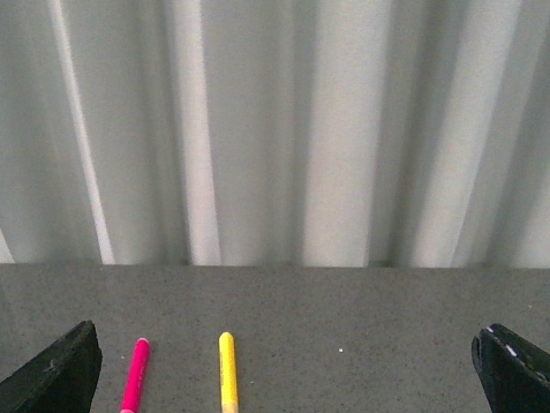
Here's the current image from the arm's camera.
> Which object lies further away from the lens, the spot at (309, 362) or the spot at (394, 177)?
Between the spot at (309, 362) and the spot at (394, 177), the object deeper in the scene is the spot at (394, 177).
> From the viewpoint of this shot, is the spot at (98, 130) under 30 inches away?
Yep.
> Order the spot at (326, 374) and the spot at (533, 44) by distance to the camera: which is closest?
Weighing the spot at (326, 374) against the spot at (533, 44) for camera distance, the nearer is the spot at (326, 374).
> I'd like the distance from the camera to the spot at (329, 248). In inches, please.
The spot at (329, 248) has a depth from the camera of 25.5 inches.
